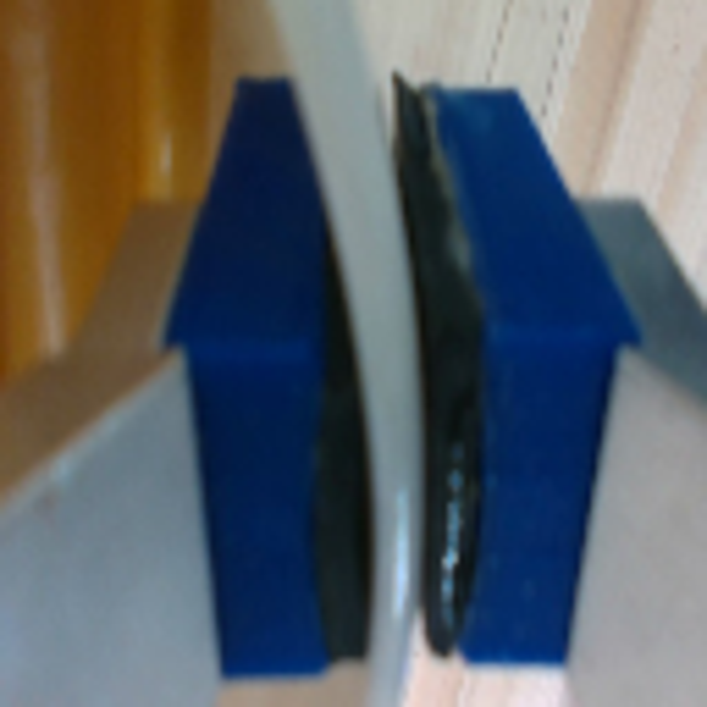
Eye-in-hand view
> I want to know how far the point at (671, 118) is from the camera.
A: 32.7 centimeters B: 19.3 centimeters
A: 32.7 centimeters
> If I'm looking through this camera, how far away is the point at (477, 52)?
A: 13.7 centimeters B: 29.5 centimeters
B: 29.5 centimeters
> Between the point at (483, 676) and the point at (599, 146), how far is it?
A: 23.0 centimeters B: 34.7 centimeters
A: 23.0 centimeters
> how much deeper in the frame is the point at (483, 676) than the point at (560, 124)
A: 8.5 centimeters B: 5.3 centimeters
A: 8.5 centimeters
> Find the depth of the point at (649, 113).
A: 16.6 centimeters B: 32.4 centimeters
B: 32.4 centimeters
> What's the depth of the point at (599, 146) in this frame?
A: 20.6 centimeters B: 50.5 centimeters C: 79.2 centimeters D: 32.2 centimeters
D: 32.2 centimeters
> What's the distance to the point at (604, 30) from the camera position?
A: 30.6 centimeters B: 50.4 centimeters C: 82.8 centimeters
A: 30.6 centimeters
